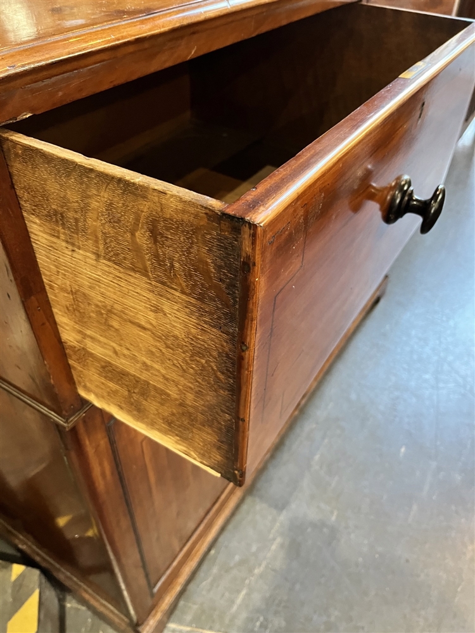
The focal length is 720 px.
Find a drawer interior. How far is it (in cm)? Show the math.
Position in the image: (247, 99)
Endpoints: (16, 130), (466, 23)
Size in pixels = √((466 - 16)² + (130 - 23)²) = 463 px
Real size ≈ 56.3 cm
Distance = focal length × real size / size in pixels = 720 × 56.3 / 463 = 87.6 cm
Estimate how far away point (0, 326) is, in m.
0.61
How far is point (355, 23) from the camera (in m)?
0.82
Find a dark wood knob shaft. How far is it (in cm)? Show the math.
Position in the image: (414, 204)
Endpoints: (391, 198), (441, 211)
Size in pixels = √((441 - 391)² + (211 - 198)²) = 52 px
Real size ≈ 4.6 cm
Distance = focal length × real size / size in pixels = 720 × 4.6 / 52 = 63.7 cm
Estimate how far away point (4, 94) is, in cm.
50.7
